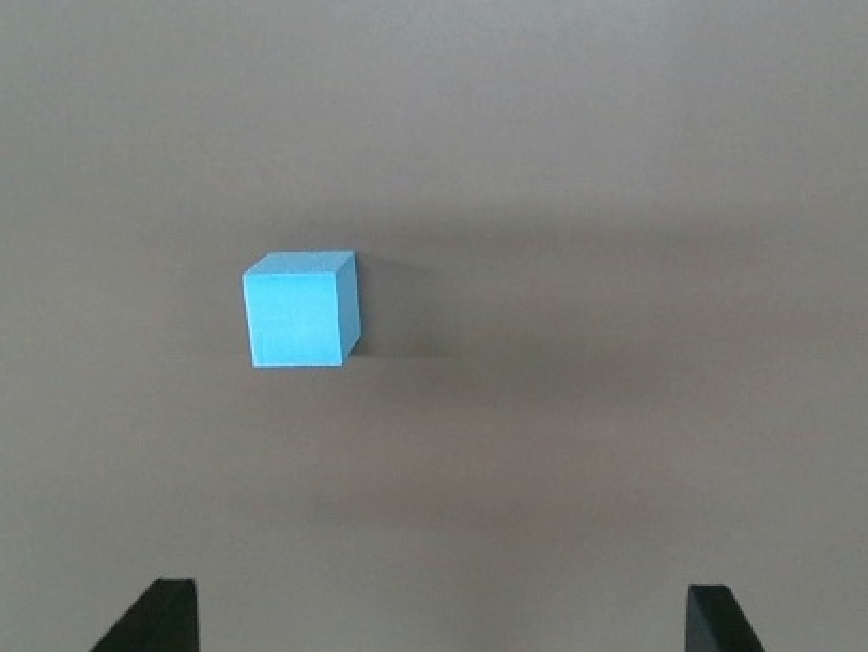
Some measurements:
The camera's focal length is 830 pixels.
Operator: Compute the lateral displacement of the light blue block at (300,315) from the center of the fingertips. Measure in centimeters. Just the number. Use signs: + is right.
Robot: -11.5
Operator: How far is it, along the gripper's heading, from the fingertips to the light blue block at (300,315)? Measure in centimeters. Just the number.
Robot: 35.9
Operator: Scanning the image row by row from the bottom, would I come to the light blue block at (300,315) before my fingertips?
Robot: no
